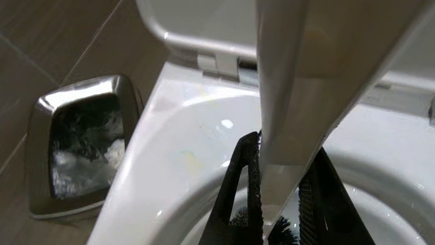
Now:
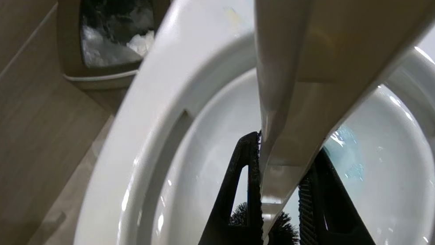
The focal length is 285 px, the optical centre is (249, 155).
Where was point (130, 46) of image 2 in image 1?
[107, 156]
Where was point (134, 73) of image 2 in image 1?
[105, 201]
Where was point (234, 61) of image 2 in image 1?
[202, 203]
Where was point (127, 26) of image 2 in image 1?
[104, 134]
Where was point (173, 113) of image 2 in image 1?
out of view
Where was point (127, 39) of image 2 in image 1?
[107, 146]
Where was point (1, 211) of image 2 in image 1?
out of view
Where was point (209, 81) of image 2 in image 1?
[176, 231]
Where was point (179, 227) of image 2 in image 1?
out of view
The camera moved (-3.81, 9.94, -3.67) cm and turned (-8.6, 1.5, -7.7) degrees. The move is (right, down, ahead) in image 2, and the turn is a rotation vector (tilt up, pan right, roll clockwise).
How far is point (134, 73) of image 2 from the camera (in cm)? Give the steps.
Match in image 1: (105, 201)
Lens distortion: small
Corrected for the turn = (105, 201) rotated by (8.6, -1.5, 7.7) degrees = (95, 138)
Disparity in y = 138 - 73 = 65 px
Pixels from centre = 138 - 155 = -17 px
Depth = (focal length * move down - pixels from centre * move ahead) / disparity = (285 * 9.94 - (-17) * (-3.67)) / 65 = (2832.9 - 62.39) / 65 = 2770.51 / 65 = 42.6 cm
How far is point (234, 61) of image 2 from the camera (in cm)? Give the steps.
Match in image 1: (202, 203)
Lens distortion: small
Corrected for the turn = (202, 203) rotated by (8.6, -1.5, 7.7) degrees = (192, 153)
Disparity in y = 153 - 61 = 92 px
Pixels from centre = 153 - 155 = -2 px
Depth = (focal length * move down - pixels from centre * move ahead) / disparity = (285 * 9.94 - (-2) * (-3.67)) / 92 = (2832.9 - 7.34) / 92 = 2825.56 / 92 = 30.7 cm
